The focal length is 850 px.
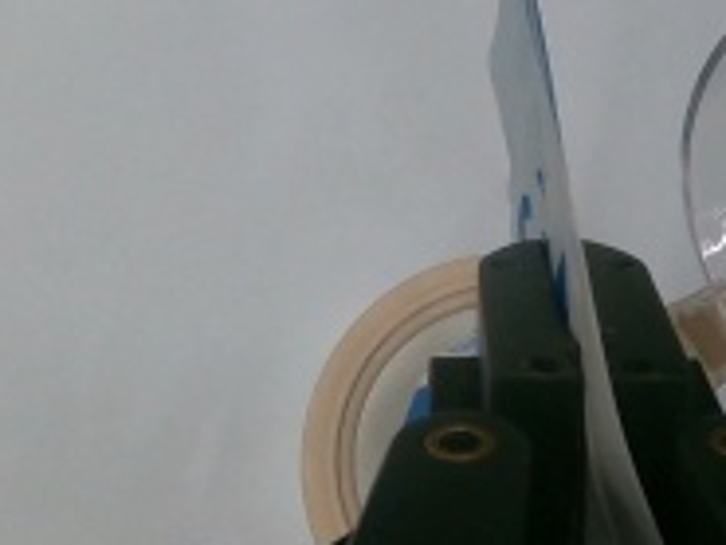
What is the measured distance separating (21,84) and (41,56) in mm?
10

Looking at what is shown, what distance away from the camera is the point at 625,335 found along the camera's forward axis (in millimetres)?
95

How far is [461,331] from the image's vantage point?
0.546ft

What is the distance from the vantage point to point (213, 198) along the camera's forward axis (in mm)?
267

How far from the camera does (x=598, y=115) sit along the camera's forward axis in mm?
274

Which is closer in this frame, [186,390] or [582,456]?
[582,456]

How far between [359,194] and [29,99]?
3.97 inches

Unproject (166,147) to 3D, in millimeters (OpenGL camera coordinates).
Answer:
(-57, 37, -271)

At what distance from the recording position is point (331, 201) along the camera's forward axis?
0.875ft

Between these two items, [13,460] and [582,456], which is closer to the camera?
[582,456]

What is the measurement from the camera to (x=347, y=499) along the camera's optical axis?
0.510ft

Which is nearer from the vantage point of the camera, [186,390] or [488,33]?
[186,390]

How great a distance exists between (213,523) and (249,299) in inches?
2.56

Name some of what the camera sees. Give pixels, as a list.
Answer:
- pouch (531, 115)

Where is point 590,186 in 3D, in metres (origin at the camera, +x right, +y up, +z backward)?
(0.073, 0.028, -0.269)

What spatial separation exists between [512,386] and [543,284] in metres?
0.026

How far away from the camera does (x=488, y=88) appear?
0.902 ft

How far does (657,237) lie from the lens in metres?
0.265
